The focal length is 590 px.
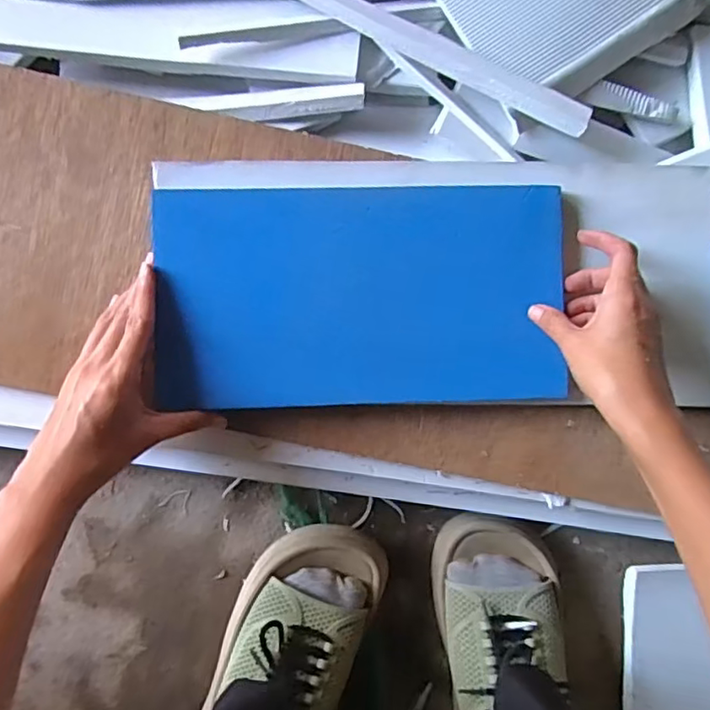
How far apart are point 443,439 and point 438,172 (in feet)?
0.649

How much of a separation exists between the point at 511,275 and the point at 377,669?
34.6cm

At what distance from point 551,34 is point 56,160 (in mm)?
376

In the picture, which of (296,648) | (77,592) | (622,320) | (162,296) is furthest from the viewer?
(77,592)

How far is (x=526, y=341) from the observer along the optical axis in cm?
41.9

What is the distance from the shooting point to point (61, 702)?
50.4cm

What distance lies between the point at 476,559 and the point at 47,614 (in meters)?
0.351

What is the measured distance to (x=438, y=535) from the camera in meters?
0.514

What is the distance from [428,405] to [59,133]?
33.0cm

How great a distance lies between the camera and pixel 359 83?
430mm

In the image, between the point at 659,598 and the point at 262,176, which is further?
the point at 659,598

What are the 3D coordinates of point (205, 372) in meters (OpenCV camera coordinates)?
(-0.100, 0.011, 0.405)

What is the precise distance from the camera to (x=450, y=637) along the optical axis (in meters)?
0.479

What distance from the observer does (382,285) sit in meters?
0.424

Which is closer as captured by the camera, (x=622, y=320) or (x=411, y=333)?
(x=622, y=320)

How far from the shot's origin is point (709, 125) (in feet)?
1.463

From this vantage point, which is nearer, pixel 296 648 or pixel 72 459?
pixel 72 459

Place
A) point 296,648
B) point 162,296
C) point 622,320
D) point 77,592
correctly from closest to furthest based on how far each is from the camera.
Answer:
point 622,320, point 162,296, point 296,648, point 77,592

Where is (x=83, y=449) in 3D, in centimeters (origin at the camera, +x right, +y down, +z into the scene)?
(-16.3, 5.6, 37.0)

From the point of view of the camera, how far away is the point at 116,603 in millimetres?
510

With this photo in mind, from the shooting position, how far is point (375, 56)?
43.7 centimetres

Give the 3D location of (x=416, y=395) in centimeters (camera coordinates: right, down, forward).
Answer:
(4.6, 2.9, 43.0)

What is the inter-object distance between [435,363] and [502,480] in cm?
10.4
